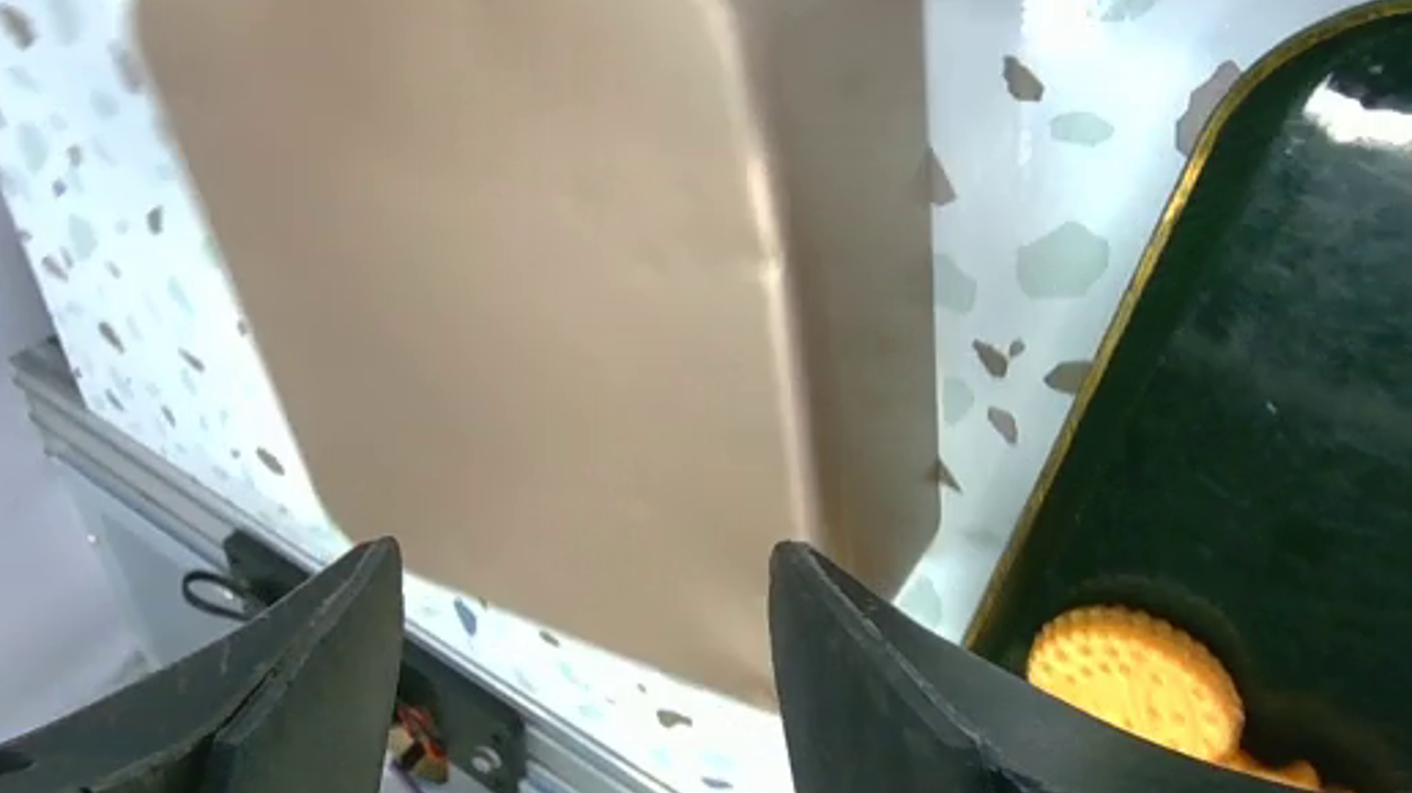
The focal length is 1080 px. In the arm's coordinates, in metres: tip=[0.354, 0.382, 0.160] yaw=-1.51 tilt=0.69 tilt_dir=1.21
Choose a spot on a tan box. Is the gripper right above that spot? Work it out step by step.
Tan box: pixel (556, 159)
Going straight down, the gripper lands at: (862, 319)
Offset right in the image: about -0.055 m
Offset up in the image: about 0.026 m
Image right, in the arm's axes = (cos(yaw), sin(yaw)) = (cos(-1.51), sin(-1.51)) = (0.061, -0.998)
Image up, in the arm's axes = (-sin(yaw), cos(yaw)) = (0.998, 0.061)
Move = offset right * image right + offset up * image up = -0.055 * (0.061, -0.998) + 0.026 * (0.998, 0.061) = (0.023, 0.056) m
New position = tip + move = (0.354, 0.382) + (0.023, 0.056) = (0.377, 0.438) m
Distance to move = sqrt(0.023^2 + 0.056^2) = 0.061 m
Lined up (within 0.02 m)? 0.061 >= 0.02, so no
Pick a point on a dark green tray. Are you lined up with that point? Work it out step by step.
Dark green tray: pixel (1243, 482)
Going straight down, the gripper lands at: (862, 319)
Offset right in the image: about 0.071 m
Offset up in the image: about -0.036 m
Image right, in the arm's axes = (cos(yaw), sin(yaw)) = (cos(-1.51), sin(-1.51)) = (0.061, -0.998)
Image up, in the arm's axes = (-sin(yaw), cos(yaw)) = (0.998, 0.061)
Move = offset right * image right + offset up * image up = 0.071 * (0.061, -0.998) + (-0.036) * (0.998, 0.061) = (-0.032, -0.073) m
New position = tip + move = (0.354, 0.382) + (-0.032, -0.073) = (0.322, 0.309) m
Distance to move = sqrt((-0.032)^2 + (-0.073)^2) = 0.080 m
Lined up (within 0.02 m)? 0.080 >= 0.02, so no
